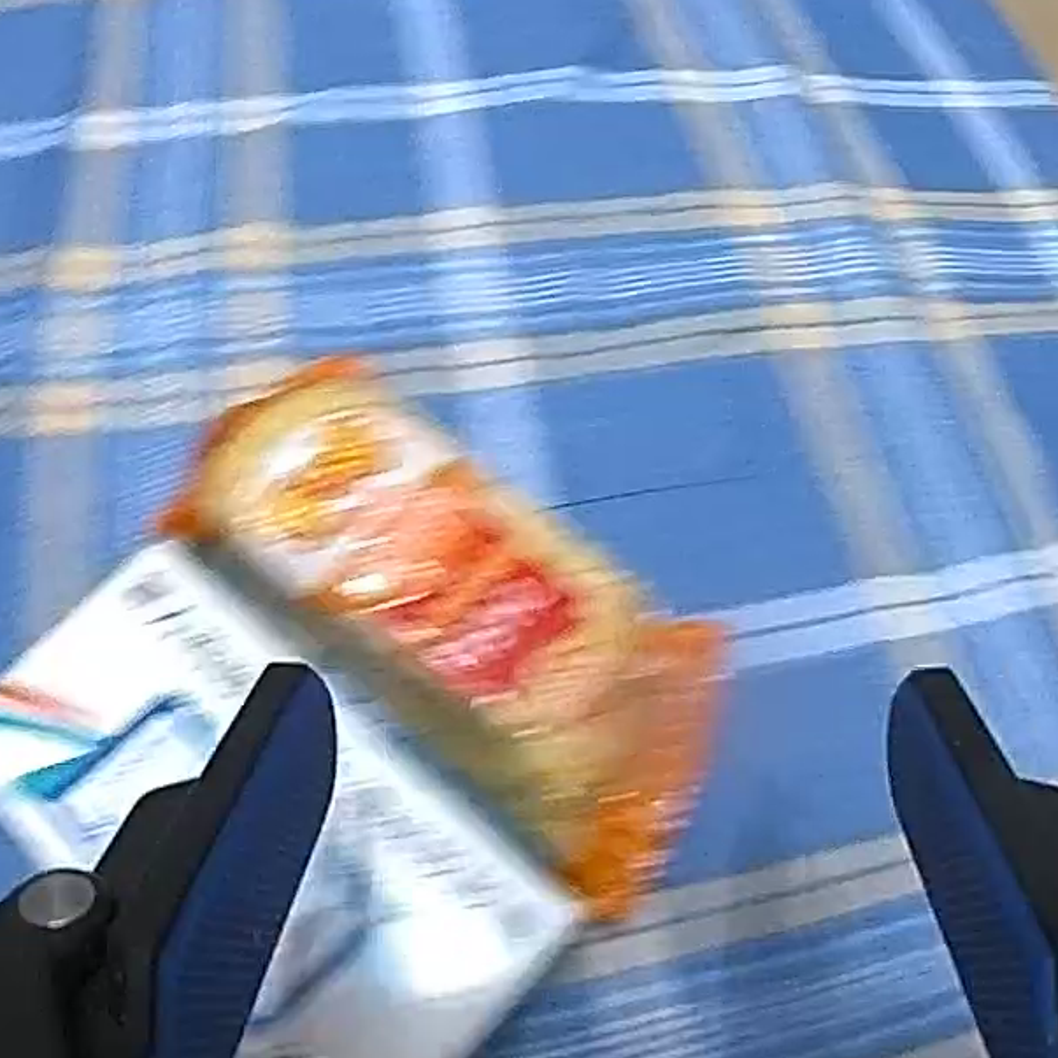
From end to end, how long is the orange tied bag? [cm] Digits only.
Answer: 10.0
